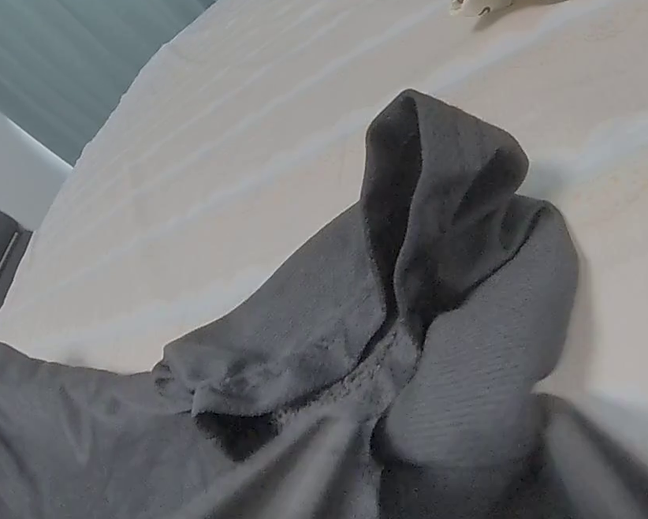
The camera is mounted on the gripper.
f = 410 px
the spot at (x=625, y=291) / the spot at (x=112, y=292) distance (cm) = 34.6
range to the spot at (x=337, y=341) (cm) = 15.1
less depth (the spot at (x=112, y=292) vs the spot at (x=546, y=198)) = spot at (x=546, y=198)
camera proximity the spot at (x=542, y=19) vs the spot at (x=191, y=182) = spot at (x=542, y=19)
the spot at (x=337, y=341) to the spot at (x=542, y=19) straight line (cm) = 16.3
the spot at (x=279, y=303) camera distance (cm) = 17.7
